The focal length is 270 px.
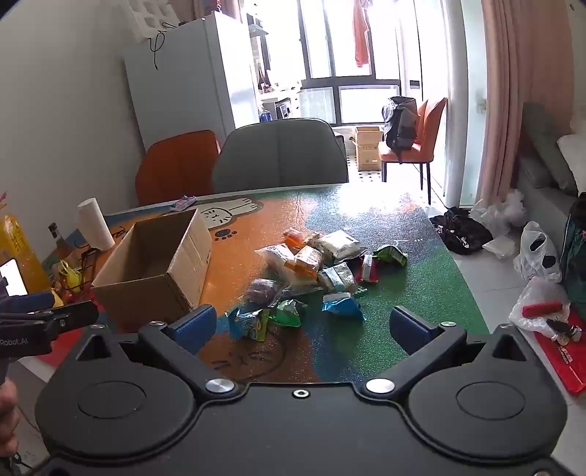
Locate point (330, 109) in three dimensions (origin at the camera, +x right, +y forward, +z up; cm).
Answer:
(36.0, 311.7, 165.9)

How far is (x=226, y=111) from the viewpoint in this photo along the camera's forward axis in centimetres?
108.8

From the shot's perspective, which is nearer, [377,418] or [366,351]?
[377,418]

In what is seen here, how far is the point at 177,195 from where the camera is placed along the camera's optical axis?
1155mm

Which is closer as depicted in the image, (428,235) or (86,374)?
(86,374)

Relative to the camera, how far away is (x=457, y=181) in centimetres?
183.3

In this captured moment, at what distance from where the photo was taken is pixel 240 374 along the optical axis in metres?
0.307

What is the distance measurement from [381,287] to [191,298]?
28.6cm

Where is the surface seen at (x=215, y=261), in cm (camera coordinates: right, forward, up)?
(-16.9, 51.7, -3.7)

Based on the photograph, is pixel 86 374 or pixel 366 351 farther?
pixel 366 351

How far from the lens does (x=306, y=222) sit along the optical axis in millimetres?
588

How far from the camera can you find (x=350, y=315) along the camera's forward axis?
35.9 centimetres

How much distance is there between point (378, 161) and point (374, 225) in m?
2.371

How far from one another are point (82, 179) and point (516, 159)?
2602 millimetres

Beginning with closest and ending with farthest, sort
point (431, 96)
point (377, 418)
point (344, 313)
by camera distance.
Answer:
1. point (377, 418)
2. point (344, 313)
3. point (431, 96)

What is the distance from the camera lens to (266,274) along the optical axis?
463mm

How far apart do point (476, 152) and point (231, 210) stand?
1849 millimetres

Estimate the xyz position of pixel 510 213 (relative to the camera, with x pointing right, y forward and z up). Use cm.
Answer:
(146.5, 149.9, 20.2)

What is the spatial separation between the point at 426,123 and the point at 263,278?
1.858 metres

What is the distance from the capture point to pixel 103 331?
0.072m

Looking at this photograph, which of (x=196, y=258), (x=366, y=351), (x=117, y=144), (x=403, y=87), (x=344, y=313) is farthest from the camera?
(x=403, y=87)

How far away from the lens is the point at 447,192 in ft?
6.422

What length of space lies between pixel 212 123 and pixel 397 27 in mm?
2767
